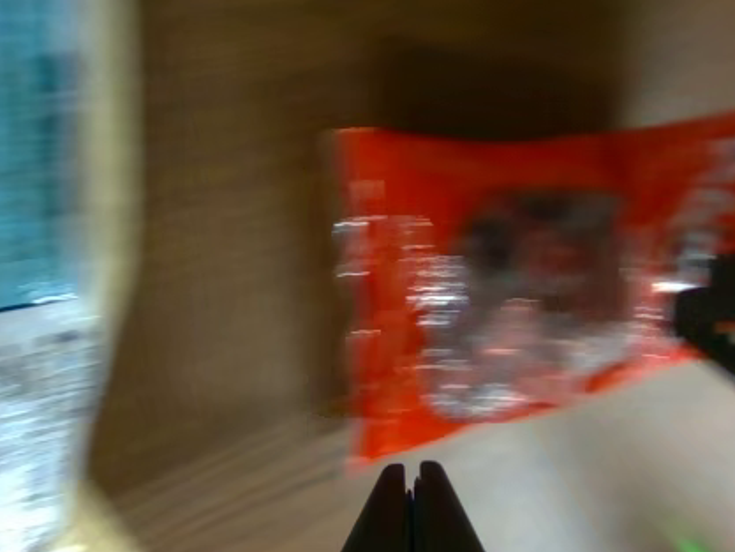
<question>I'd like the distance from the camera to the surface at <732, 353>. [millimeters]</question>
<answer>Looks like 160 millimeters.</answer>
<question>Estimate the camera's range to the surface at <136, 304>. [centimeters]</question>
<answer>Approximately 15.1 centimeters.</answer>
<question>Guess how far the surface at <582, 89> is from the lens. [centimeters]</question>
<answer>About 17.7 centimeters from the camera.</answer>
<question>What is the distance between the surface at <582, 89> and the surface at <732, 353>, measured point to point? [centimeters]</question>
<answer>About 9.3 centimeters apart.</answer>
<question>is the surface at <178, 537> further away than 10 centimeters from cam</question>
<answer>yes</answer>
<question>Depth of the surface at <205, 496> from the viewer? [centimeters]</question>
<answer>Close to 18.3 centimeters.</answer>
